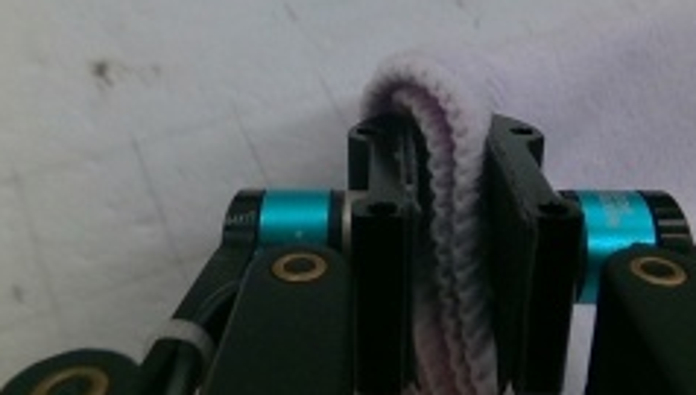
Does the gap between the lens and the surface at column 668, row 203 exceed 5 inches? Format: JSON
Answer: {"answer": false}
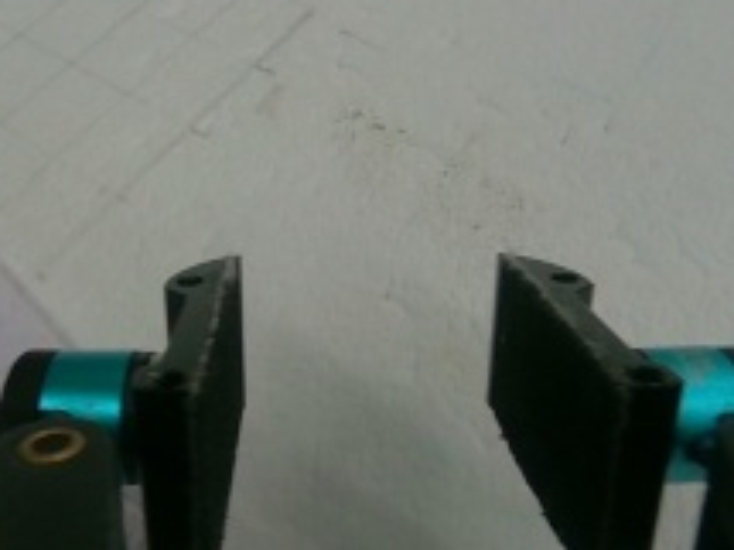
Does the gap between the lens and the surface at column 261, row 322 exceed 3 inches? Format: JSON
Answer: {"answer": true}
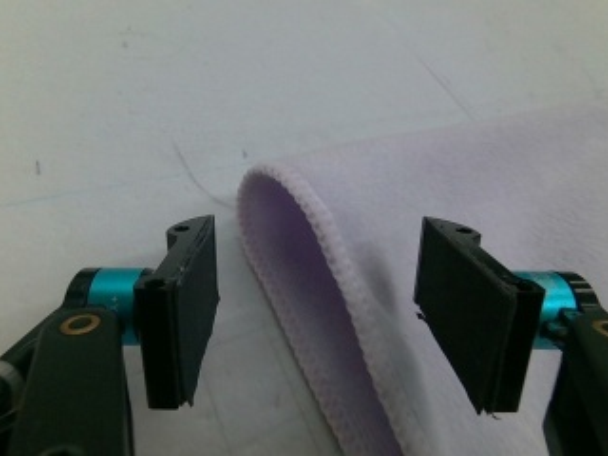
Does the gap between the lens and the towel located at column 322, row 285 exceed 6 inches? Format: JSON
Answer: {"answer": false}
